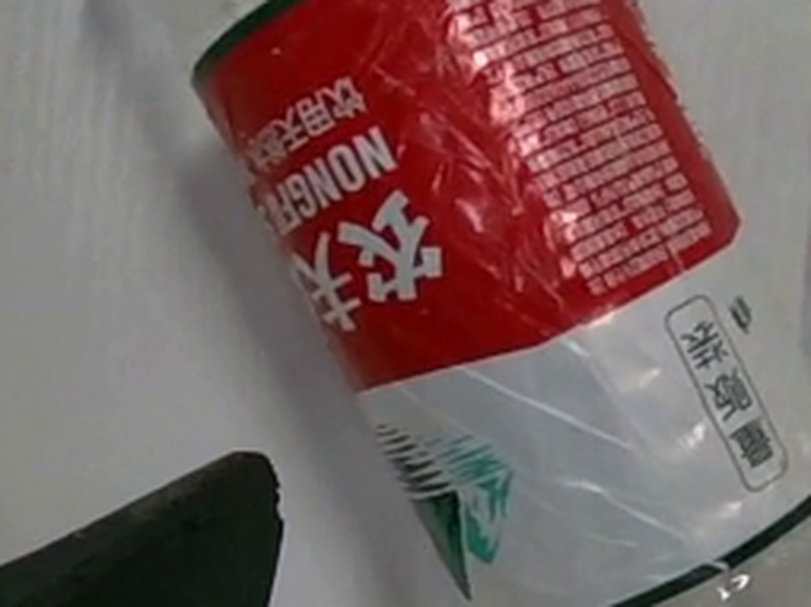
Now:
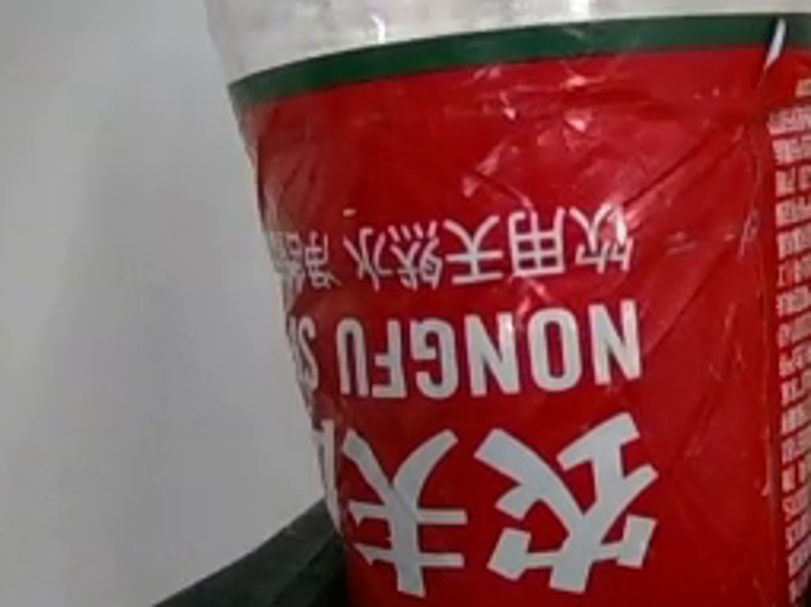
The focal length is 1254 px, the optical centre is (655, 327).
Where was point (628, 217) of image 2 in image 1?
moved
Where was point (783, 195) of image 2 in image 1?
moved
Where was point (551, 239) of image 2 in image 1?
moved
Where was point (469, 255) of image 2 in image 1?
moved
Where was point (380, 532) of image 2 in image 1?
on the gripper
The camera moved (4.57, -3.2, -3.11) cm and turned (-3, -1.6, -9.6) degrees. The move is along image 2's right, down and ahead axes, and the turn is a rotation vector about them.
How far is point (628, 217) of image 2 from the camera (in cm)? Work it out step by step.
In image 1: it moved, so can't triangulate
Depth ≈ 8.9 cm
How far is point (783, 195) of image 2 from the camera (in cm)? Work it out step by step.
In image 1: it moved, so can't triangulate
Depth ≈ 9.7 cm
